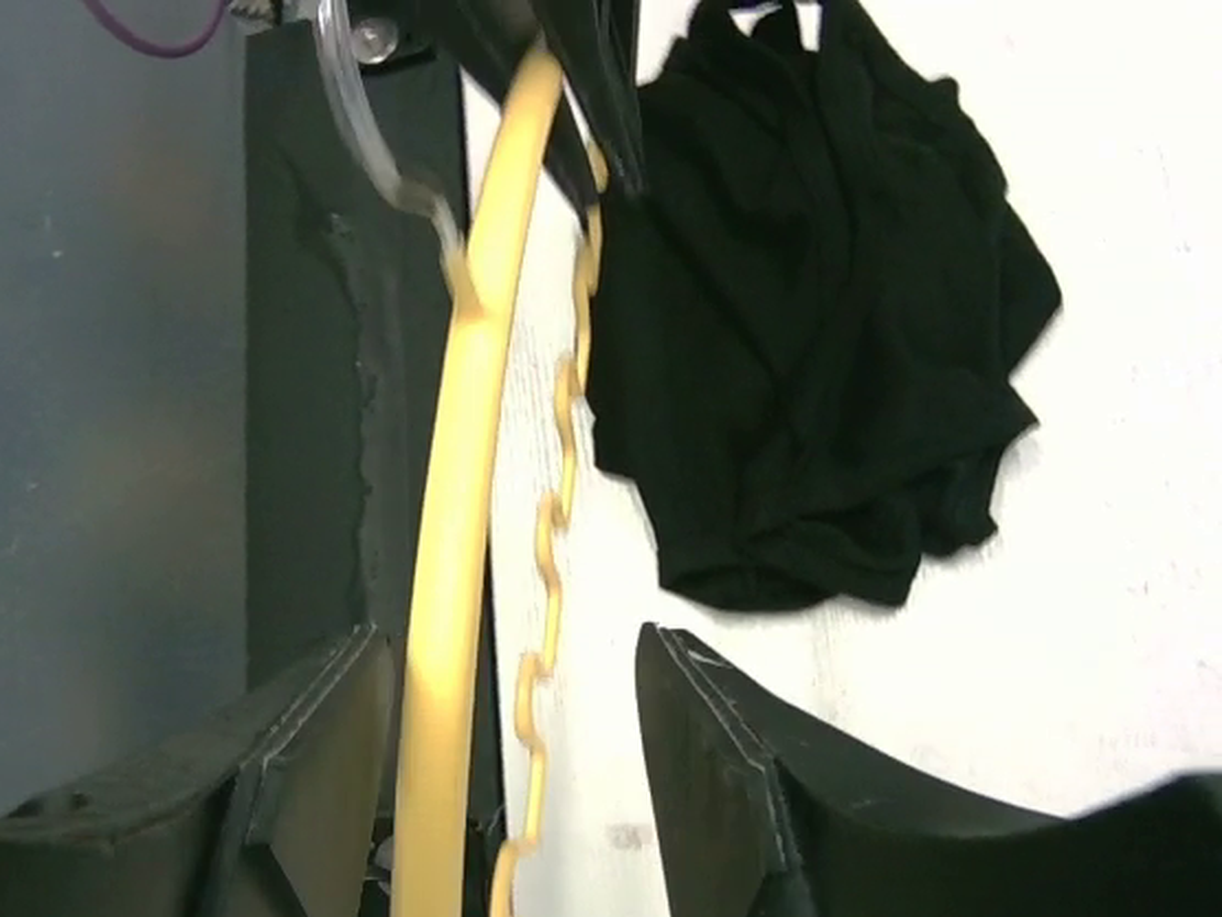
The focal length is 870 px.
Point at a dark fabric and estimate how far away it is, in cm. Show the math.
Location: (823, 297)
Edges: (599, 293), (1047, 321)
Span in the image = √((1047 − 599)² + (321 − 293)²) = 449 px
Real span ≈ 19.1 cm
Depth = focal length × real span ÷ span in the image = 870 × 19.1 ÷ 449 = 37.0 cm
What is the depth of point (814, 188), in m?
0.344
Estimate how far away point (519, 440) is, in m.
0.432
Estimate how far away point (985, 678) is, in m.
0.357
